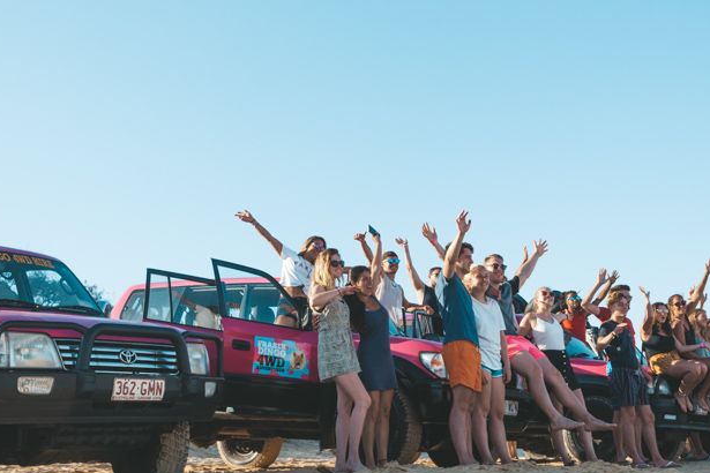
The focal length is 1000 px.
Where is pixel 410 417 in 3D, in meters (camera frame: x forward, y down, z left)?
(8.72, 1.56, -0.48)

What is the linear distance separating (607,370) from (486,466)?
9.33 feet

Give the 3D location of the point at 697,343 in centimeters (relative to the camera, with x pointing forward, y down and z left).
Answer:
(1147, 122, -392)

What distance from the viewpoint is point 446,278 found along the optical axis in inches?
328

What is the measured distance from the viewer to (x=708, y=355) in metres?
11.5

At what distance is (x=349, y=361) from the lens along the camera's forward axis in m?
7.91

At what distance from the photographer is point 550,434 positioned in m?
10.1

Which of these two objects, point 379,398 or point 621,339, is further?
point 621,339

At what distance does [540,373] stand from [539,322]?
2.29 feet

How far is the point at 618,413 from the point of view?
987 centimetres

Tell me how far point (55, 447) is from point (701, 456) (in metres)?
8.44

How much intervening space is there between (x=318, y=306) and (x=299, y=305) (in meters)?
0.93

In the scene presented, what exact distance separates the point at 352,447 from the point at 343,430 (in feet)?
0.64

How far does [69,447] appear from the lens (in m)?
6.29

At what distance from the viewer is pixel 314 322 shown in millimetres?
8236

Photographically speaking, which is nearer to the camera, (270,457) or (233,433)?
(233,433)

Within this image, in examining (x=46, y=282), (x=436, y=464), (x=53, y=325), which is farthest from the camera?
(x=436, y=464)

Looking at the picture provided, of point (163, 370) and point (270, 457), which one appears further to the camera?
point (270, 457)

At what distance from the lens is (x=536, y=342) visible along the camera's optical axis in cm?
965

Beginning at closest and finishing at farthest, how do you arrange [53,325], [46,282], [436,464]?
[53,325], [46,282], [436,464]

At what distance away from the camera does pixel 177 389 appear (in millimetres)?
6646

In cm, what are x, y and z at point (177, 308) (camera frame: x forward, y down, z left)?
(858, 62, 152)

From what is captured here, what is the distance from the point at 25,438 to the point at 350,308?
2.87 metres
